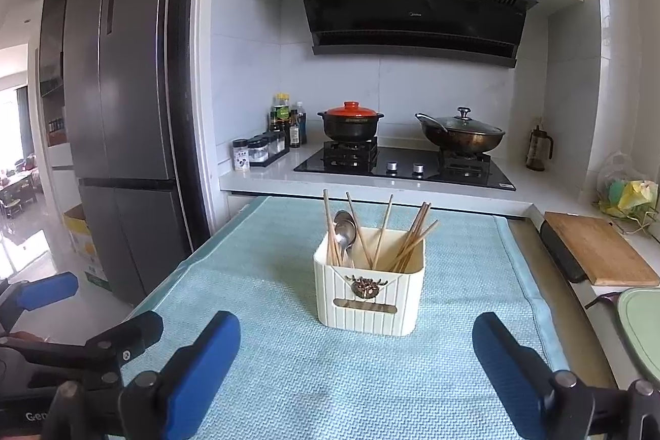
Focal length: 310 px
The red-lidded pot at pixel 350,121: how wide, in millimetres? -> Around 205 mm, I'd say.
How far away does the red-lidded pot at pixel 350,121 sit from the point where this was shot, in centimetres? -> Approximately 109.8 cm.
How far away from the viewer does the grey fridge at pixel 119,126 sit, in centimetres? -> I'd estimate 95.5 cm.
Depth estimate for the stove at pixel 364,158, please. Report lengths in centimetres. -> Estimated at 115.2 cm.
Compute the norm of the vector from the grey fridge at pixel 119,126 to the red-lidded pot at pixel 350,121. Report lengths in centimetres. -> 95.5 cm or so.
